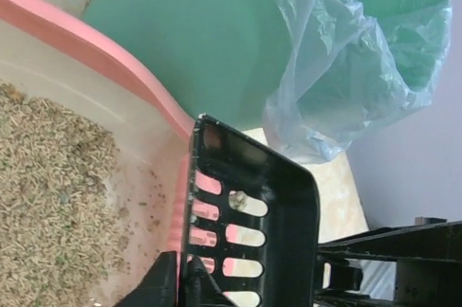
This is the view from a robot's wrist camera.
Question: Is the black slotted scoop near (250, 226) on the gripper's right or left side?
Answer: right

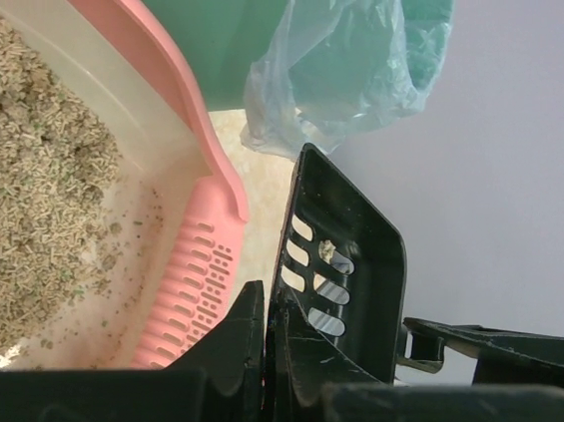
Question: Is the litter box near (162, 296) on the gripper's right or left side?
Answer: left

